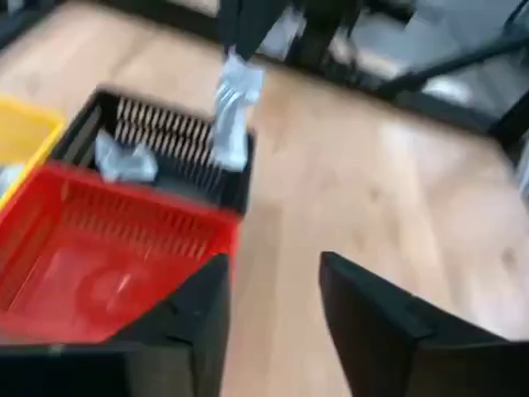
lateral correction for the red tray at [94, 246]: Left.
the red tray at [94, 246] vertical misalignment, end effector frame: 75 mm down.
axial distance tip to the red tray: 158 mm.
